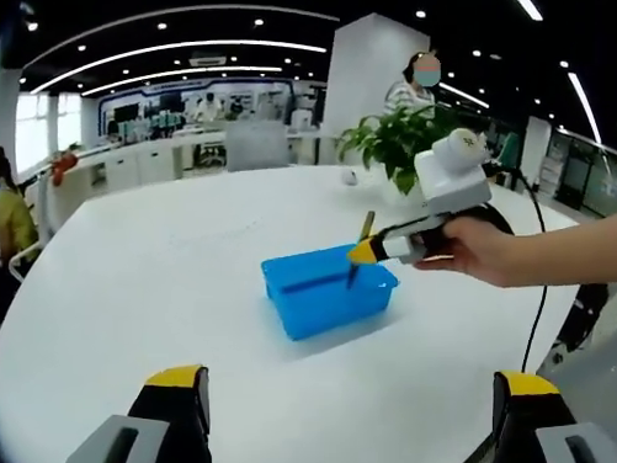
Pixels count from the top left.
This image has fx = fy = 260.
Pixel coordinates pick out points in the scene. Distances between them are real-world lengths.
Prompt: Estimate the distance that separates the spot at pixel (310, 293) and the spot at pixel (377, 47).
Response: 3.259 meters

Prompt: Estimate the distance that separates the spot at pixel (472, 329) and the spot at pixel (137, 317).
Response: 0.519 meters

Prompt: Estimate the distance that separates the spot at pixel (255, 409) and the spot at pixel (358, 44).
Response: 3.648 meters

Prompt: Tell me how far into the scene the spot at pixel (255, 409) sits, measured from the camera.
Response: Maybe 0.224 meters.

Prompt: Give me the depth of the spot at pixel (377, 47).
Response: Depth: 2.513 meters.

